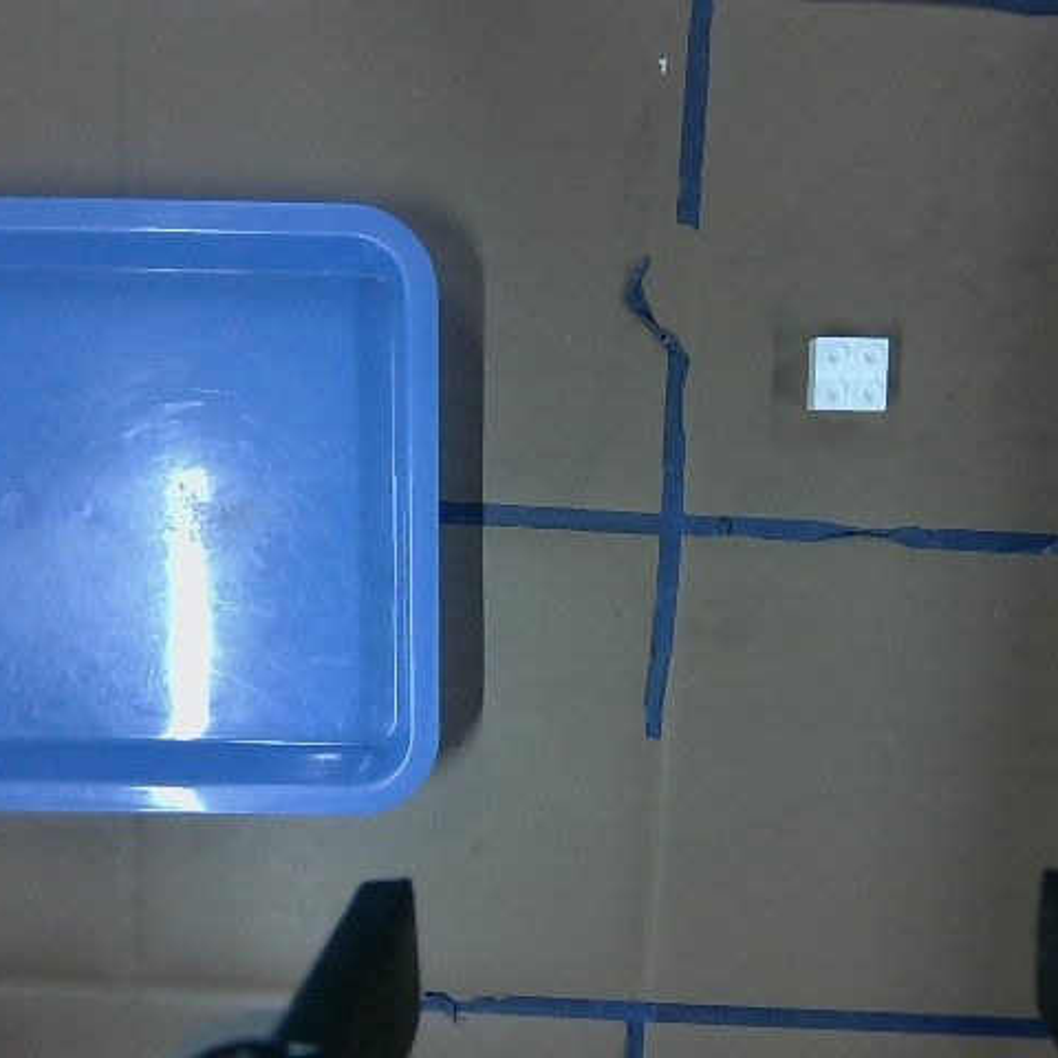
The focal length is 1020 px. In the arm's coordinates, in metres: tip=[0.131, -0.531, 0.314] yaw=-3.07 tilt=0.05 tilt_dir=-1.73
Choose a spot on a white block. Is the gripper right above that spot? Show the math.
White block: pixel (845, 369)
Spot straight below the gripper: (667, 620)
Gap right in the picture ≈ 0.079 m
Gap up in the picture ≈ 0.114 m
Picture right, in the arm's axes = (cos(yaw), sin(yaw)) = (cos(-3.07), sin(-3.07)) = (-0.997, -0.072)
Picture up, in the arm's axes = (-sin(yaw), cos(yaw)) = (0.072, -0.997)
Move = gap right * picture right + gap up * picture up = 0.079 * (-0.997, -0.072) + 0.114 * (0.072, -0.997) = (-0.071, -0.119) m
Goal = tip + move = (0.131, -0.531) + (-0.071, -0.119) = (0.060, -0.650) m
Distance to move = sqrt((-0.071)^2 + (-0.119)^2) = 0.139 m
Lined up (within 0.02 m)? 0.139 >= 0.02, so no
